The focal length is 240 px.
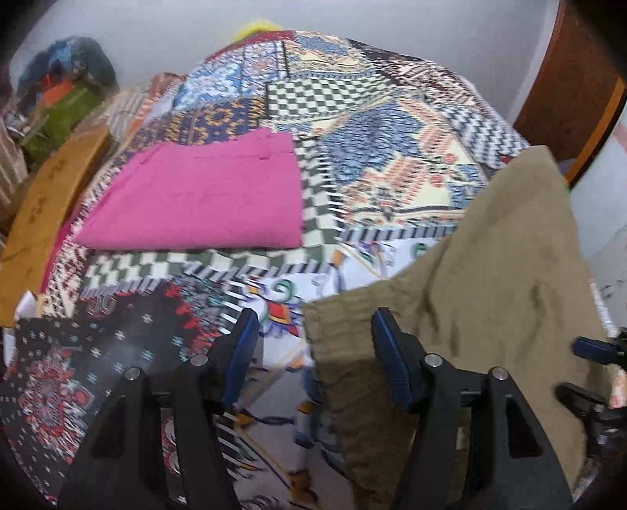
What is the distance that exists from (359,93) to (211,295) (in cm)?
37.7

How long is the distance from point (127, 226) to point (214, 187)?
94 mm

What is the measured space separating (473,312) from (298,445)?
0.12 meters

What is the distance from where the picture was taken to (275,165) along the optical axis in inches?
9.00

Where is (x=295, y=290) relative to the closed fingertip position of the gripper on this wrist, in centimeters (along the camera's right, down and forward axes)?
(-1.3, -1.0, 3.2)

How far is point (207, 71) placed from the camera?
13.88 inches

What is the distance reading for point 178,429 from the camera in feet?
0.14

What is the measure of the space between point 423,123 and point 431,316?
21.3 cm

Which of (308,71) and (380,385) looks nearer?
(380,385)

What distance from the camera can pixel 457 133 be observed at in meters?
0.22

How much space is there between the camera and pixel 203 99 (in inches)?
12.52

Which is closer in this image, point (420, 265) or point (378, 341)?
point (378, 341)

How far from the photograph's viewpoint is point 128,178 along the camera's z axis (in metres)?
0.20

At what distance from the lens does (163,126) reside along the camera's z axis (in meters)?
0.30

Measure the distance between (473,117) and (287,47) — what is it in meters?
0.38

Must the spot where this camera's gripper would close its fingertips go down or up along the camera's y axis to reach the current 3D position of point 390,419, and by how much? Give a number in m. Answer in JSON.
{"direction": "down", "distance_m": 0.041}

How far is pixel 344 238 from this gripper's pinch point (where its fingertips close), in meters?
0.06

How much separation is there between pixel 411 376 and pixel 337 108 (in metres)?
0.37

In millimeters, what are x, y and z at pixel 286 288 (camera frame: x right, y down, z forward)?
(-19, 24, 164)

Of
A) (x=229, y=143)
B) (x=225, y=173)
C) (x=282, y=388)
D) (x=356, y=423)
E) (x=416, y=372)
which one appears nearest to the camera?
(x=416, y=372)

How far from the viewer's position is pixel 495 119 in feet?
1.02

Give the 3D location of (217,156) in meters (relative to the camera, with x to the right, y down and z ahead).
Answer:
(-0.107, -0.106, 0.236)

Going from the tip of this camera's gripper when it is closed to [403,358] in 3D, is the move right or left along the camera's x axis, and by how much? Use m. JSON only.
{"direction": "right", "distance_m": 0.031}

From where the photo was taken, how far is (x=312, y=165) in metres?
0.25

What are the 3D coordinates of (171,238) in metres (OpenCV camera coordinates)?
(-0.119, -0.012, 0.174)

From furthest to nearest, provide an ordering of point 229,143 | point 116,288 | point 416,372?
1. point 229,143
2. point 116,288
3. point 416,372

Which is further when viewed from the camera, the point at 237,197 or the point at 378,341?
the point at 237,197
